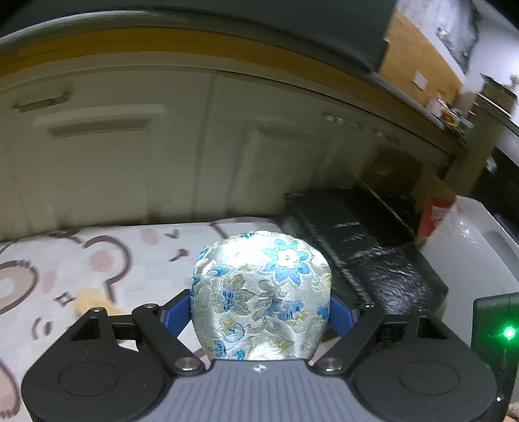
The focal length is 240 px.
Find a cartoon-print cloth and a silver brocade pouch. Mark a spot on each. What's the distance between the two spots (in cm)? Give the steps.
Cartoon-print cloth: pixel (113, 259), depth ≈ 35.4 cm
Silver brocade pouch: pixel (259, 291), depth ≈ 11.7 cm
Offset in the image plane ≈ 24.4 cm
Depth offset = 35.4 − 11.7 = 23.7 cm
Distance = √(offset in the image plane² + depth offset²) = √(24.4² + 23.7²) = 34.0 cm
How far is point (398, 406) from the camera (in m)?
0.039
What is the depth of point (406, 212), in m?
0.595
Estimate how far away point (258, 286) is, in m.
0.118
